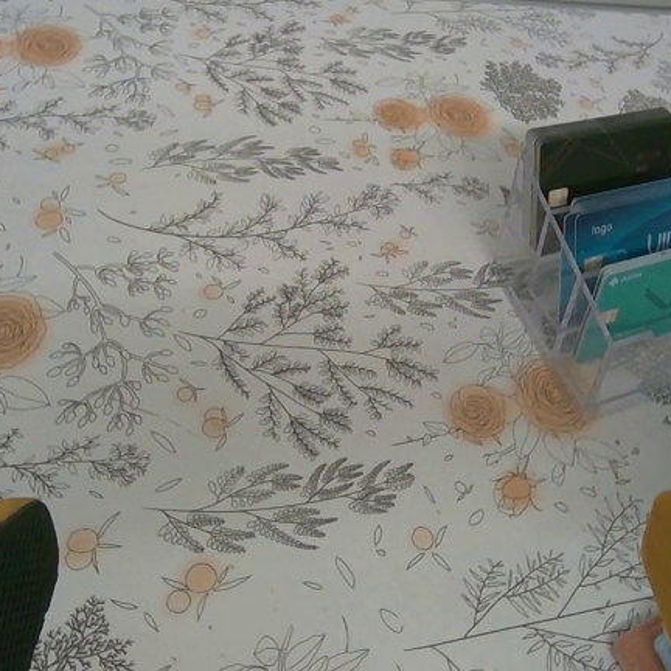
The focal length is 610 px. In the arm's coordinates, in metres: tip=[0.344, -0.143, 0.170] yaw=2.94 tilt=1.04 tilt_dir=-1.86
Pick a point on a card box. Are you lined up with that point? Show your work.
Card box: at (629, 252)
Spot straight below the gripper: (285, 633)
Offset right in the picture: about 0.156 m
Offset up in the picture: about 0.157 m
Picture right, in the arm's axes = (cos(yaw), sin(yaw)) = (cos(2.94), sin(2.94)) = (-0.980, 0.200)
Picture up, in the arm's axes = (-sin(yaw), cos(yaw)) = (-0.200, -0.980)
Move = offset right * picture right + offset up * picture up = 0.156 * (-0.980, 0.200) + 0.157 * (-0.200, -0.980) = (-0.184, -0.123) m
Target = tip + move = (0.344, -0.143) + (-0.184, -0.123) = (0.160, -0.266) m
Length of the move = sqrt((-0.184)^2 + (-0.123)^2) = 0.221 m
Lined up (within 0.02 m)? 0.221 >= 0.02, so no
